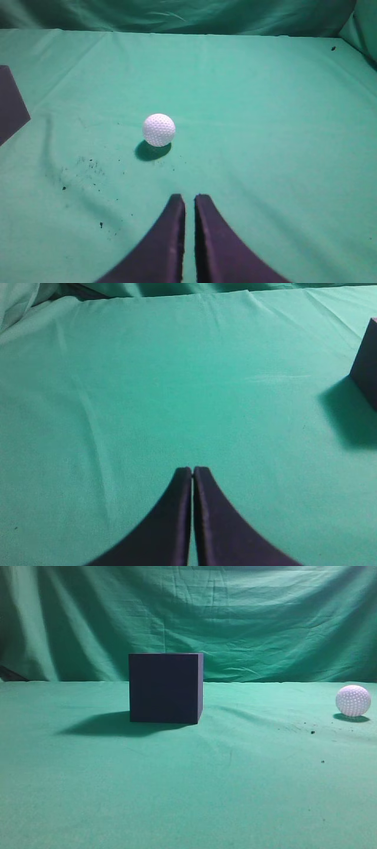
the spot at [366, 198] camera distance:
0.283 m
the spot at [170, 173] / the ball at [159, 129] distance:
0.051 m
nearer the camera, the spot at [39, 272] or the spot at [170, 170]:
the spot at [39, 272]
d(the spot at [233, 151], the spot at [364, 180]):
0.138 m
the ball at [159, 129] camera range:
0.328 m
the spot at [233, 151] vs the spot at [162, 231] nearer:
the spot at [162, 231]
